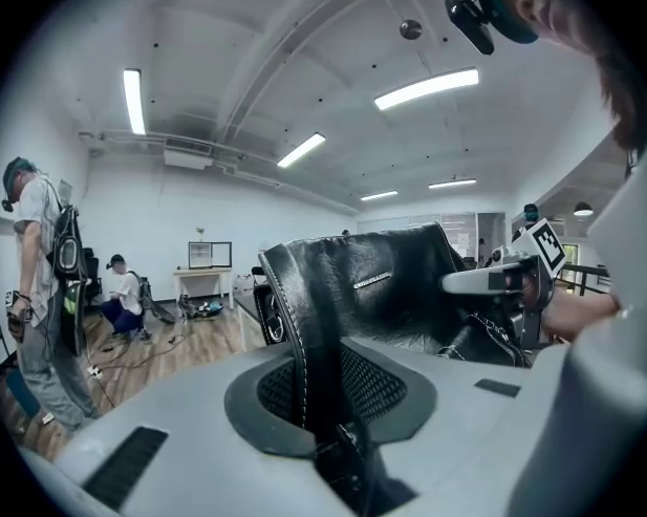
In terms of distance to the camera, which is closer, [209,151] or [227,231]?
[209,151]

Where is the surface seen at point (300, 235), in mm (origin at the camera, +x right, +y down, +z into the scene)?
(-693, -695, 4685)

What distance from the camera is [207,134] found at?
7.511 feet

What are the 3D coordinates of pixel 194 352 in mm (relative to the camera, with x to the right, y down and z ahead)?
(-1378, 1004, 1262)

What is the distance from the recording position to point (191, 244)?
2.310 metres

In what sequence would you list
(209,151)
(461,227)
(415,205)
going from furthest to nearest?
(415,205), (461,227), (209,151)

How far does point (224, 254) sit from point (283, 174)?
2652 millimetres

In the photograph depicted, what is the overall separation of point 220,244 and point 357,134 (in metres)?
3.642

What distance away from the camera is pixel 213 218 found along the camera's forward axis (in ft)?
9.995

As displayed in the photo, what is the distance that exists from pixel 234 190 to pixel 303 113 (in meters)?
2.273

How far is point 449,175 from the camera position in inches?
155.75

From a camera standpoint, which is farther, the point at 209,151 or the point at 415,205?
the point at 415,205

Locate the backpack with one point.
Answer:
[378, 286]

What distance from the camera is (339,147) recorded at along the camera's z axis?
3.494 m

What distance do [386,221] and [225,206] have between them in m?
5.119

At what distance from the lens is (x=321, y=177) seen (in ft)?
14.481

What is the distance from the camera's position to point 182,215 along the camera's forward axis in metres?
2.591

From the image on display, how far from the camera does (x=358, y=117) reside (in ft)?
8.118
